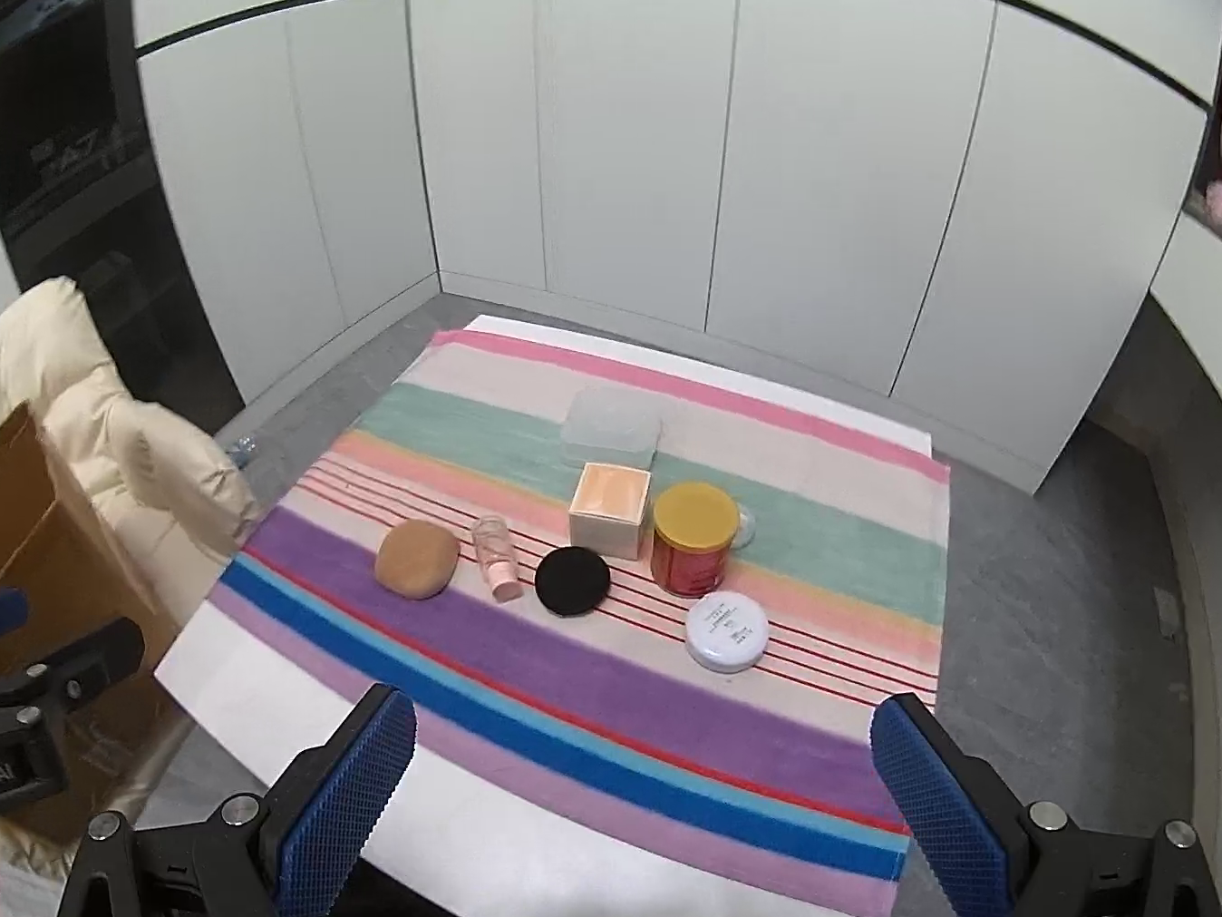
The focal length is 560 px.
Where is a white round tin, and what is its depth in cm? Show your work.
Location: (726, 631)
Edges: (686, 632), (769, 632)
Size in pixels = 769 - 686 = 83 px
Real size ≈ 5.5 cm
Distance = focal length * real size / size in pixels = 560 * 5.5 / 83 = 37.1 cm
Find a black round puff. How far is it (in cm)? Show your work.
Location: (572, 581)
Edges: (534, 582), (611, 582)
Size in pixels = 611 - 534 = 77 px
Real size ≈ 5.5 cm
Distance = focal length * real size / size in pixels = 560 * 5.5 / 77 = 40.0 cm
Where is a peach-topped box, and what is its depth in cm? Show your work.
Location: (608, 509)
Edges: (600, 553), (614, 465)
Size in pixels = sqrt((614 - 600)^2 + (553 - 465)^2) = 89 px
Real size ≈ 6.6 cm
Distance = focal length * real size / size in pixels = 560 * 6.6 / 89 = 41.5 cm
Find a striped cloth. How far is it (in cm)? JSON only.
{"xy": [729, 743], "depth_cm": 32.8}
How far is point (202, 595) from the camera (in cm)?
42.4
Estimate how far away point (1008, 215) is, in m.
0.745
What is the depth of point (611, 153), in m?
1.049
